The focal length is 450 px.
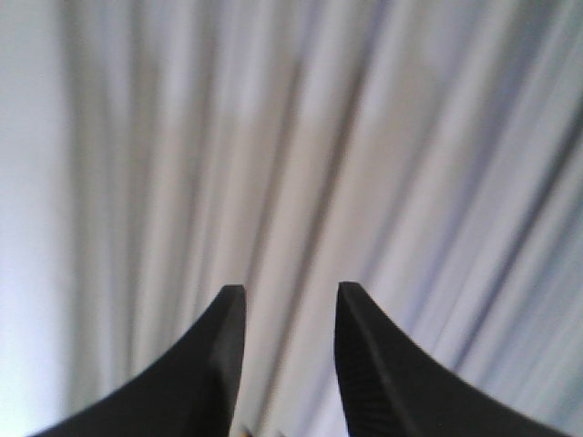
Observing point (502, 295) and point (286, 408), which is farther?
point (286, 408)

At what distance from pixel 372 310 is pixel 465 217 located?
34.26 inches

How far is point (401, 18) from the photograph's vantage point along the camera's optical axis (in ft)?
2.468

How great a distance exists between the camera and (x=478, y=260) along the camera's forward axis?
3.047ft

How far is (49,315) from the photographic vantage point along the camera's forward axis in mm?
901

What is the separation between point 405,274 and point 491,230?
0.209 metres

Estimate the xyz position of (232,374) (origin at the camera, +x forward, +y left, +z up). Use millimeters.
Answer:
(92, 12, -35)

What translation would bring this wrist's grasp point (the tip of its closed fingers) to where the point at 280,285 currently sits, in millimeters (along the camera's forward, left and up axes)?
(906, 28, -158)

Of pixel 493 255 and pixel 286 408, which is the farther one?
pixel 286 408

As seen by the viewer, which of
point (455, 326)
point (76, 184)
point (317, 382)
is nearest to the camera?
point (76, 184)

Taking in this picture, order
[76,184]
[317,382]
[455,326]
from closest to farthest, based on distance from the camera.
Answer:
1. [76,184]
2. [455,326]
3. [317,382]

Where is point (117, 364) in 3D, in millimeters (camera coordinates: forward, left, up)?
(1104, 424, -394)

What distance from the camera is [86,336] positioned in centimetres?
100.5

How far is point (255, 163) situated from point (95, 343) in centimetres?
57.2

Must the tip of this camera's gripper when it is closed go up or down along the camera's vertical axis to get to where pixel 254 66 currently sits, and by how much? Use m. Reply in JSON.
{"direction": "up", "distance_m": 0.265}

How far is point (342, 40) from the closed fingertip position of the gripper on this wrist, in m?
0.722

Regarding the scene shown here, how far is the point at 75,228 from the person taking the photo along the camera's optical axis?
873 mm

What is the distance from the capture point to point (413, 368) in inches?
3.03

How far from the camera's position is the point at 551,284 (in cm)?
93.4

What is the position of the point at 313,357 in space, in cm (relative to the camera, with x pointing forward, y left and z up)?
(114.1, -5.4, -39.0)

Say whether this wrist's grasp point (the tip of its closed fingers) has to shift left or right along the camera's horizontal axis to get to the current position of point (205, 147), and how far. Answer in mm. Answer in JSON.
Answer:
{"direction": "left", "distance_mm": 165}

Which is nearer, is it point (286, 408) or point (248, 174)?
point (248, 174)

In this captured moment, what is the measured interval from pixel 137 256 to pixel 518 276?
2.637ft

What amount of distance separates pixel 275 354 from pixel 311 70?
28.68 inches

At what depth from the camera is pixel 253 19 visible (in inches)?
29.25

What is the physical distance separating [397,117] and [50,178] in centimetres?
63.3

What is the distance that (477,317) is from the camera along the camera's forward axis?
1004 mm
